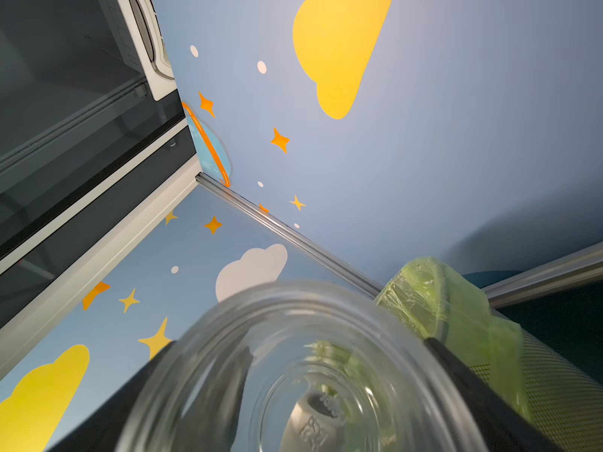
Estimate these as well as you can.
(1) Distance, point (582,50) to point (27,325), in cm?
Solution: roughly 205.9 cm
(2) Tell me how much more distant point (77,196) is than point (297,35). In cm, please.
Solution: roughly 116.6 cm
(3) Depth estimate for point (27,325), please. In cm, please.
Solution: roughly 127.0 cm
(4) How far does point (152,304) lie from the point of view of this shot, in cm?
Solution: roughly 73.0 cm
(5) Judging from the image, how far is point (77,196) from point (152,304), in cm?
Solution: roughly 135.5 cm
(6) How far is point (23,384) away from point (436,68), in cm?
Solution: roughly 105.2 cm
